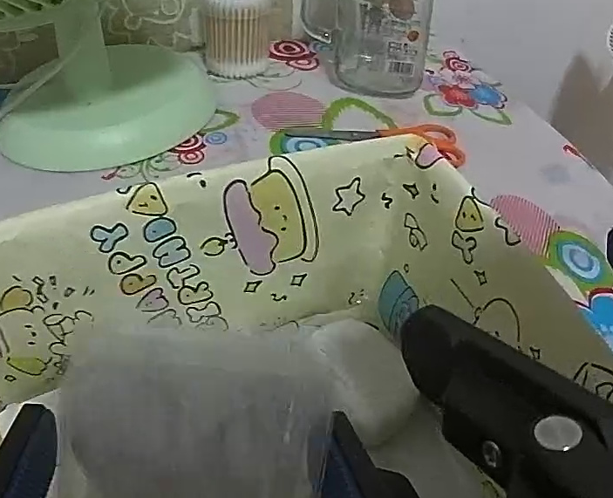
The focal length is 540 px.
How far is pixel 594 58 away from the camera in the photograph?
0.710m

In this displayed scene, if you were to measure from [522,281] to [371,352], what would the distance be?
0.075 meters

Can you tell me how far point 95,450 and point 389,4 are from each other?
1.216ft

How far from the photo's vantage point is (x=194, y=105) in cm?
37.0

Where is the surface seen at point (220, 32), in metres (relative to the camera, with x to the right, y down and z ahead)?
(-0.063, -0.177, 0.409)

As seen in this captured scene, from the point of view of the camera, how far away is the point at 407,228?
0.674 feet

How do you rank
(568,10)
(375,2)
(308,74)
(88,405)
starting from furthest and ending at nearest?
(568,10), (308,74), (375,2), (88,405)

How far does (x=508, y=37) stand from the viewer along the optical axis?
0.622 metres

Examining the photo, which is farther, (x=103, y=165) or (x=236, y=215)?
(x=103, y=165)

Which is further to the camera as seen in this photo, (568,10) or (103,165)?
(568,10)

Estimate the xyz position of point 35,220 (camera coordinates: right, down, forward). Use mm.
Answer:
(-81, -9, 147)

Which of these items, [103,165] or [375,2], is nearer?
[103,165]

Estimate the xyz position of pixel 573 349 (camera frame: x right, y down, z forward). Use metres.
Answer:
(0.078, 0.027, 0.139)

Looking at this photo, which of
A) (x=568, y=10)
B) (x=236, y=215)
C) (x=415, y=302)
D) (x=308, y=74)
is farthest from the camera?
(x=568, y=10)

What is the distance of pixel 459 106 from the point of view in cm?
42.9

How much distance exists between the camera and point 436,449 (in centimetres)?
20.1

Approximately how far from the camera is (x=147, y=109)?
0.349 meters

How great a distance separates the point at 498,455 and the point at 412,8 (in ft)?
1.227

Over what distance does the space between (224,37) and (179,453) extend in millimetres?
379

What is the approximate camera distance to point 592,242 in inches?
12.61

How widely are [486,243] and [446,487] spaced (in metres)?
0.094

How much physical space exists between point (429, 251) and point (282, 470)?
0.371ft

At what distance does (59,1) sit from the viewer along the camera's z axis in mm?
245
